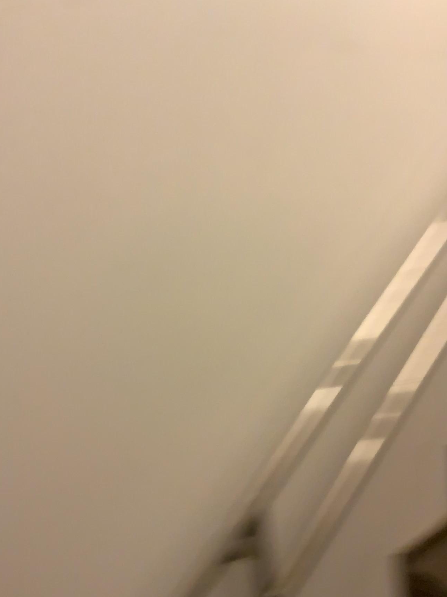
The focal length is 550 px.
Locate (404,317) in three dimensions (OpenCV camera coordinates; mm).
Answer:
(422, 45, 1292)

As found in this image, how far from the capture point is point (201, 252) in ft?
3.19

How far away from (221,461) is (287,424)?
6.5 inches

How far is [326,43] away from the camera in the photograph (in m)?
1.13

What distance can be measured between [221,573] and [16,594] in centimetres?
38

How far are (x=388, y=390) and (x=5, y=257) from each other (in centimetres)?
89

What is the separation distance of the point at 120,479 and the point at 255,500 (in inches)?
11.6

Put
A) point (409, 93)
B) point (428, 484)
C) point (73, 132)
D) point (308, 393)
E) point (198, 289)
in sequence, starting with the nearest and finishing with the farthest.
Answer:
1. point (73, 132)
2. point (198, 289)
3. point (308, 393)
4. point (409, 93)
5. point (428, 484)

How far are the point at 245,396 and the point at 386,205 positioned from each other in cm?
55

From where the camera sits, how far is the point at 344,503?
3.93ft

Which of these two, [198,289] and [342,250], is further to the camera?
[342,250]

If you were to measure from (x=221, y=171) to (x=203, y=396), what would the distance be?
40 cm

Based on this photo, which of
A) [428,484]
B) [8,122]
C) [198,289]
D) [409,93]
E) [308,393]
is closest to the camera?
[8,122]

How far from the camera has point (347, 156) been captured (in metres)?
1.18

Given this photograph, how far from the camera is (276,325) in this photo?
3.54 ft

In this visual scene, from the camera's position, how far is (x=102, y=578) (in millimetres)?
889

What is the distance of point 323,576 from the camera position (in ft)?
3.85

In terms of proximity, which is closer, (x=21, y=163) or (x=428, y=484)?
(x=21, y=163)

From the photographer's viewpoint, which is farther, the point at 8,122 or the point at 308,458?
the point at 308,458

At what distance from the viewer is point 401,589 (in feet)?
4.35

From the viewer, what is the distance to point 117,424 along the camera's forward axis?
892mm

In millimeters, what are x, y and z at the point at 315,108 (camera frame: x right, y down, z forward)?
(186, -382, 1121)

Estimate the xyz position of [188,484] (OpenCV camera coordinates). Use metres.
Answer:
(-0.06, 0.33, 0.98)
